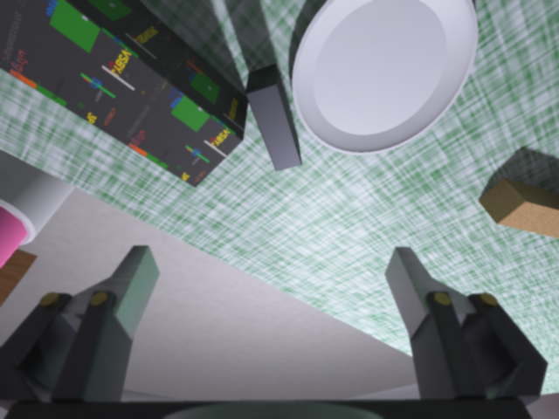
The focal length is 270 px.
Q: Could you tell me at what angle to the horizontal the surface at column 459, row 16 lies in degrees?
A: 27 degrees.
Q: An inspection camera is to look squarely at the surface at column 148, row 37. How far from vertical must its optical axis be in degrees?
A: 90 degrees.
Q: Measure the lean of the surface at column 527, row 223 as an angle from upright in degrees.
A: 90 degrees.
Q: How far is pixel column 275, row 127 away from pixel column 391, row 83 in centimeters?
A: 10 cm.
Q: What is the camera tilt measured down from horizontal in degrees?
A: 46 degrees.
